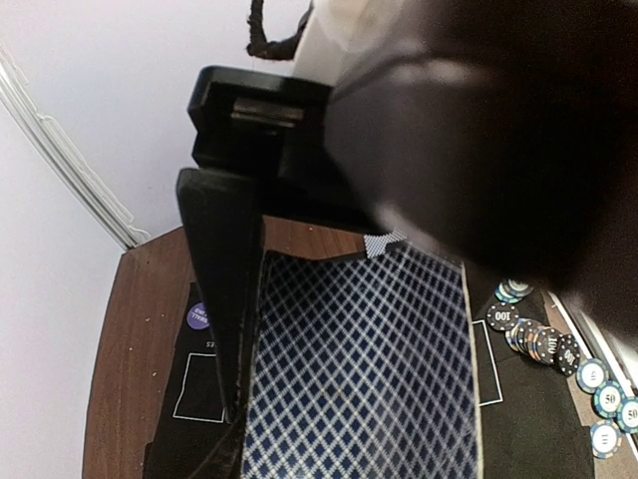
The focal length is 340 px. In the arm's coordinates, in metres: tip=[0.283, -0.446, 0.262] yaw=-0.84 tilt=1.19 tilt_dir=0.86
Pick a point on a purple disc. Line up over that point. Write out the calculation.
Purple disc: at (195, 316)
Where the gripper would land: (331, 420)
Gap right in the picture ≈ -0.288 m
Gap up in the picture ≈ 0.212 m
Picture right, in the arm's axes = (cos(yaw), sin(yaw)) = (cos(-0.84), sin(-0.84)) = (0.667, -0.745)
Picture up, in the arm's axes = (-sin(yaw), cos(yaw)) = (0.745, 0.667)
Move = gap right * picture right + gap up * picture up = -0.288 * (0.667, -0.745) + 0.212 * (0.745, 0.667) = (-0.034, 0.356) m
Goal = tip + move = (0.283, -0.446) + (-0.034, 0.356) = (0.249, -0.090) m
Distance to move = sqrt((-0.034)^2 + 0.356^2) = 0.358 m
Lined up before moving (within 0.02 m)? 0.358 >= 0.02, so no
